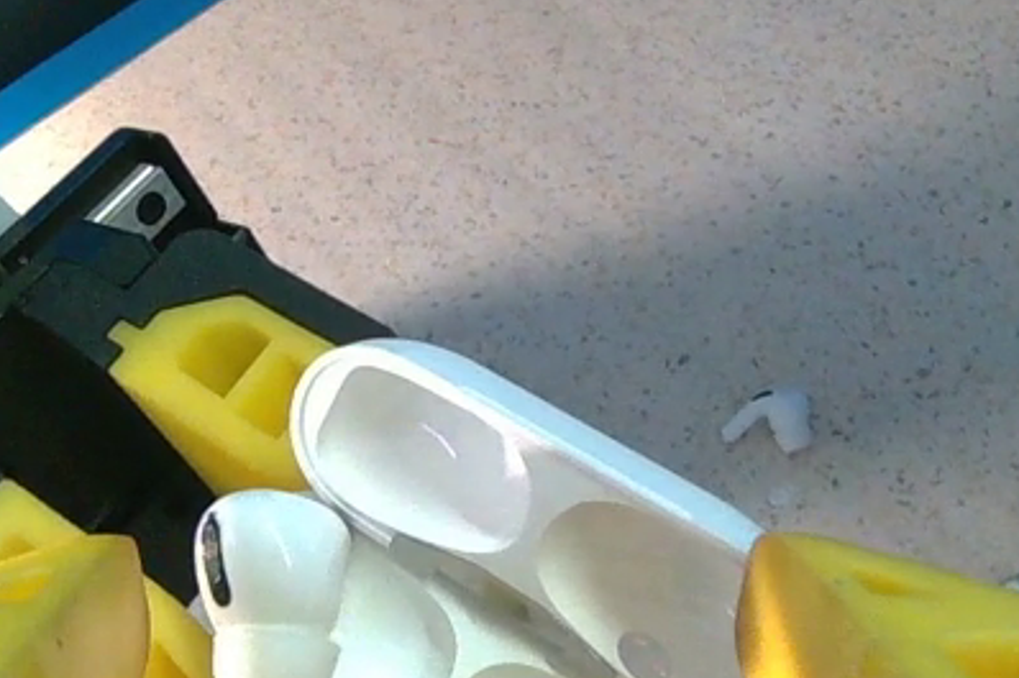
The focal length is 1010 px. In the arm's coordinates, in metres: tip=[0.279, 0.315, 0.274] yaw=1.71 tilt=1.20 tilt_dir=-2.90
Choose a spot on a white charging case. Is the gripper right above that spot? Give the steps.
White charging case: pixel (538, 666)
Going straight down, the gripper lands at: (480, 635)
Offset right in the picture ~ 0.006 m
Offset up in the picture ~ -0.004 m
Picture right, in the arm's axes = (cos(yaw), sin(yaw)) = (cos(1.71), sin(1.71)) = (-0.139, 0.990)
Picture up, in the arm's axes = (-sin(yaw), cos(yaw)) = (-0.990, -0.139)
Move = offset right * picture right + offset up * picture up = 0.006 * (-0.139, 0.990) + (-0.004) * (-0.990, -0.139) = (0.003, 0.006) m
Goal = tip + move = (0.279, 0.315) + (0.003, 0.006) = (0.282, 0.321) m
Distance to move = sqrt(0.003**2 + 0.006**2) = 0.007 m
Lined up (within 0.02 m)? 0.007 < 0.02, so yes
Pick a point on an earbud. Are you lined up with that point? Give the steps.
Earbud: pixel (270, 548)
Going straight down, the gripper lands at: (480, 635)
Offset right in the picture ~ -0.019 m
Offset up in the picture ~ 0.007 m
Picture right, in the arm's axes = (cos(yaw), sin(yaw)) = (cos(1.71), sin(1.71)) = (-0.139, 0.990)
Picture up, in the arm's axes = (-sin(yaw), cos(yaw)) = (-0.990, -0.139)
Move = offset right * picture right + offset up * picture up = -0.019 * (-0.139, 0.990) + 0.007 * (-0.990, -0.139) = (-0.004, -0.020) m
Goal = tip + move = (0.279, 0.315) + (-0.004, -0.020) = (0.275, 0.295) m
Distance to move = sqrt((-0.004)**2 + (-0.020)**2) = 0.02040 m
Lined up (within 0.02 m)? 0.02040 >= 0.02, so no
